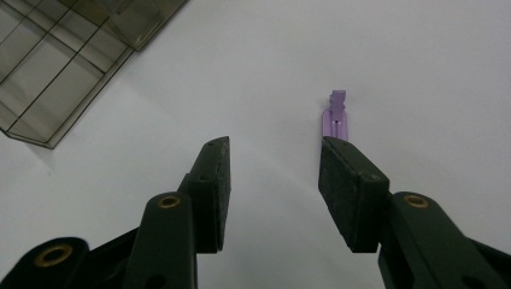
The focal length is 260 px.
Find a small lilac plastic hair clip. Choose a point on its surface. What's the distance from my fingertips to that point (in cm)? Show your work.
Where the fingertips would meet: pixel (275, 164), depth ~ 11.2 cm
Small lilac plastic hair clip: pixel (334, 113), depth ~ 16.7 cm
Forward = object depth - fingertip depth = 16.7 - 11.2 = 5.5 cm
Right of the fingertips ~ 4.2 cm
Down from the fingertips ~ -2.8 cm
Straight-line distance = sqrt(forward**2 + right**2 + down**2) = sqrt(5.5**2 + 4.2**2 + (-2.8)**2) = 7.5 cm
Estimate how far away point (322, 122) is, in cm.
17.1
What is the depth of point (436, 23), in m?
0.183
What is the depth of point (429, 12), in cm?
18.6
